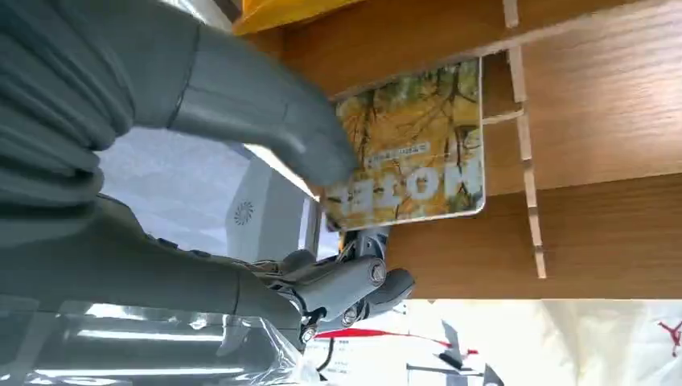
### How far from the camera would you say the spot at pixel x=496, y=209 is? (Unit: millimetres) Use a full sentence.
The spot at pixel x=496, y=209 has a depth from the camera of 211 mm.

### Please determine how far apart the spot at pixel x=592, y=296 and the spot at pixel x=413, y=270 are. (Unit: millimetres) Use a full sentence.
Measured point to point, the spot at pixel x=592, y=296 and the spot at pixel x=413, y=270 are 93 mm apart.

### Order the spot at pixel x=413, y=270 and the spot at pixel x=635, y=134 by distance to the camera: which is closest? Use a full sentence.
Of the two, the spot at pixel x=413, y=270 and the spot at pixel x=635, y=134, the one nearest the camera is the spot at pixel x=635, y=134.

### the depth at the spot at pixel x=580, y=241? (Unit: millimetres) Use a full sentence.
The spot at pixel x=580, y=241 is at a depth of 184 mm.

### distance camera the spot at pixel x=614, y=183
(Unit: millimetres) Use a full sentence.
The spot at pixel x=614, y=183 sits 188 mm from the camera.

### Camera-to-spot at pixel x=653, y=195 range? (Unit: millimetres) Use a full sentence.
The depth of the spot at pixel x=653, y=195 is 178 mm.

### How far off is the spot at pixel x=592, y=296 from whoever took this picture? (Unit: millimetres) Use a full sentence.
Along the camera's viewing axis, the spot at pixel x=592, y=296 is 172 mm out.

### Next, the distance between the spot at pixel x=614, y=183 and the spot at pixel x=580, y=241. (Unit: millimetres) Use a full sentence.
The spot at pixel x=614, y=183 and the spot at pixel x=580, y=241 sit about 38 mm from each other.

